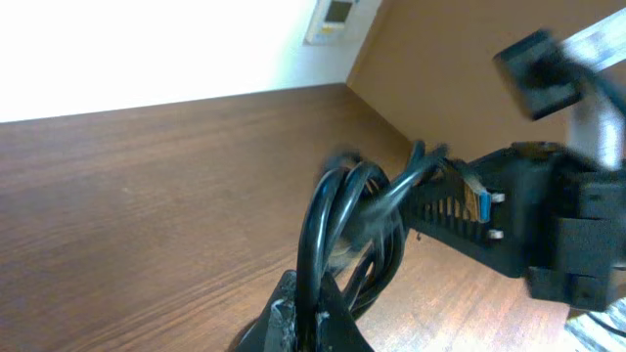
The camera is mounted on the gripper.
<question>Depth-wise, which is further back, the spot at (x=113, y=72) or the spot at (x=156, y=284)?</question>
<answer>The spot at (x=113, y=72)</answer>
<question>Quick one: the spot at (x=467, y=139) nearer the lens than the spot at (x=42, y=62)?</question>
<answer>No</answer>
<question>how far between the spot at (x=479, y=85) and the spot at (x=256, y=55)</question>
<answer>52.9 cm</answer>
<question>More than 32 cm between the camera and the spot at (x=256, y=55)?</question>
<answer>Yes</answer>
<question>In this picture, how far from the camera is the spot at (x=479, y=85)?</question>
<answer>75.2 cm</answer>
<question>what is distance between the spot at (x=305, y=52) and the spot at (x=467, y=139)</question>
<answer>46.7 cm</answer>
<question>The spot at (x=305, y=52) is how far from the camera?</question>
<answer>80.8 cm</answer>
